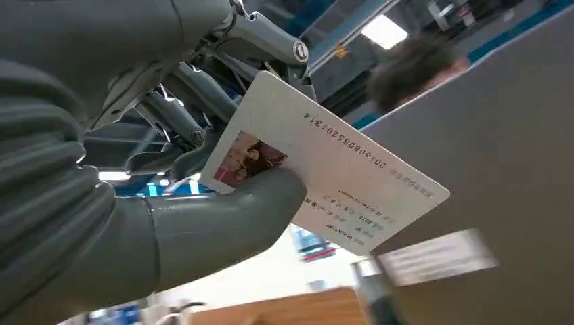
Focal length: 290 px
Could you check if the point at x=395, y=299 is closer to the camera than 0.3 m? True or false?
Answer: True
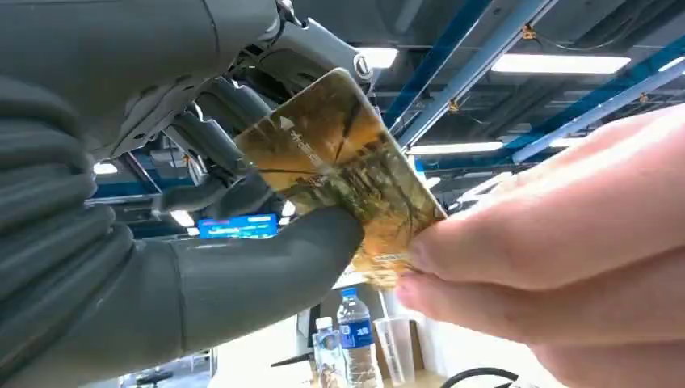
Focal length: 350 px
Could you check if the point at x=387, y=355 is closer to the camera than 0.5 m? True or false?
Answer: False
